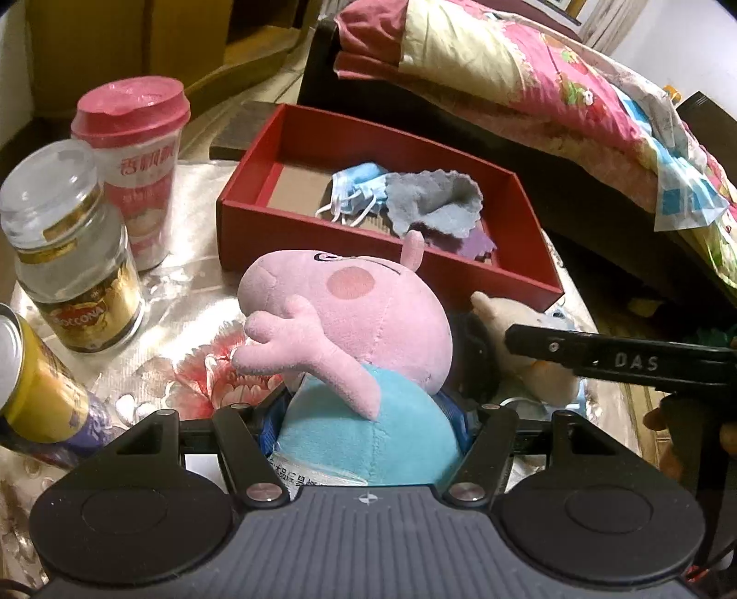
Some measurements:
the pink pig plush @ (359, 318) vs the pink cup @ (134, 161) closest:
the pink pig plush
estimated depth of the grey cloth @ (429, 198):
34 cm
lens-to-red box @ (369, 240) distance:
23 cm
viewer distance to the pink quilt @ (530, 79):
38 cm
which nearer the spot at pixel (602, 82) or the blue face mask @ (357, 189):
the blue face mask @ (357, 189)
